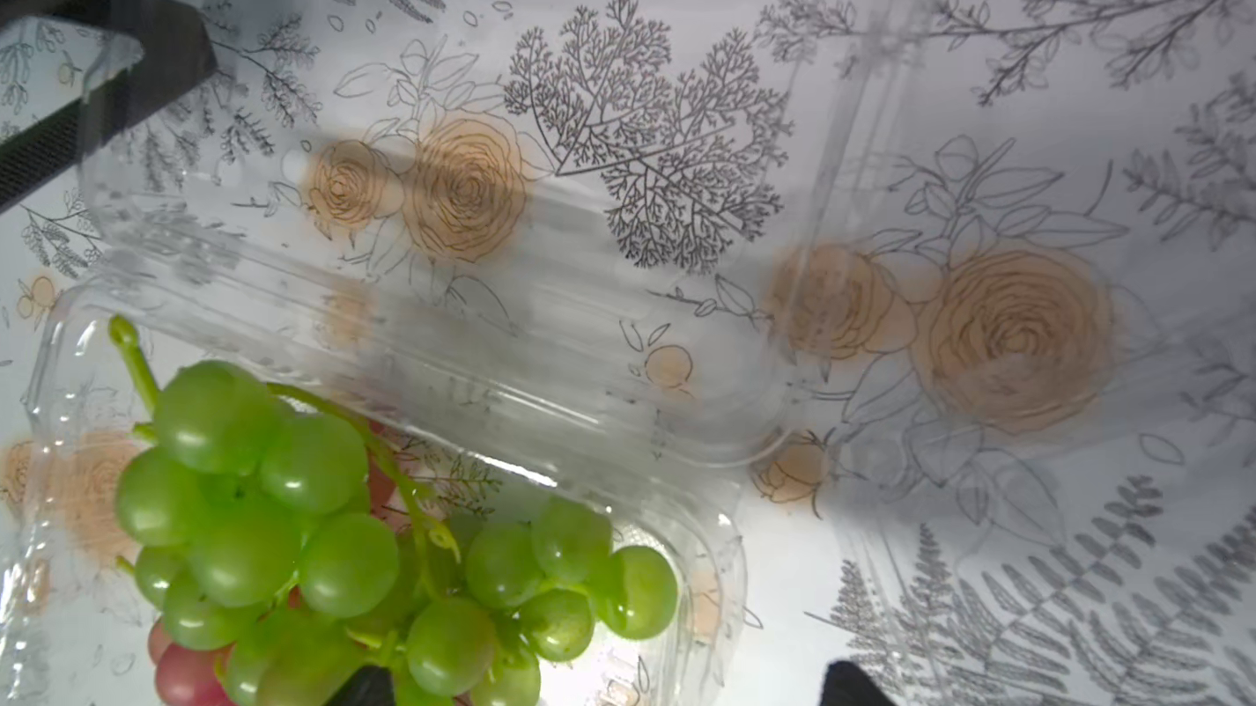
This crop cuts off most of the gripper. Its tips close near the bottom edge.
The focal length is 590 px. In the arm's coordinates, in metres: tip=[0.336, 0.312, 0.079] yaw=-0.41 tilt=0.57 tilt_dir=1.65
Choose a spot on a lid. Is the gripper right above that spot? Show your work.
Lid: at (547, 97)
Going straight down, the gripper lands at: (657, 597)
Gap right in the picture ≈ -0.035 m
Gap up in the picture ≈ 0.122 m
Picture right, in the arm's axes = (cos(yaw), sin(yaw)) = (cos(-0.41), sin(-0.41)) = (0.917, -0.399)
Picture up, in the arm's axes = (-sin(yaw), cos(yaw)) = (0.399, 0.917)
Move = gap right · picture right + gap up · picture up = -0.035 · (0.917, -0.399) + 0.122 · (0.399, 0.917) = (0.017, 0.126) m
Goal = tip + move = (0.336, 0.312) + (0.017, 0.126) = (0.353, 0.438) m
Distance to move = √(0.017² + 0.126²) = 0.127 m
Lined up (within 0.02 m)? 0.127 ≥ 0.02, so no
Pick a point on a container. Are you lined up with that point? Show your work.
Container: at (499, 129)
Going straight down, the gripper lands at: (657, 597)
Gap right in the picture ≈ -0.050 m
Gap up in the picture ≈ 0.115 m
Picture right, in the arm's axes = (cos(yaw), sin(yaw)) = (cos(-0.41), sin(-0.41)) = (0.917, -0.399)
Picture up, in the arm's axes = (-sin(yaw), cos(yaw)) = (0.399, 0.917)
Move = gap right · picture right + gap up · picture up = -0.050 · (0.917, -0.399) + 0.115 · (0.399, 0.917) = (0.000, 0.125) m
Goal = tip + move = (0.336, 0.312) + (0.000, 0.125) = (0.336, 0.437) m
Distance to move = √(0.000² + 0.125²) = 0.125 m
Lined up (within 0.02 m)? 0.125 ≥ 0.02, so no
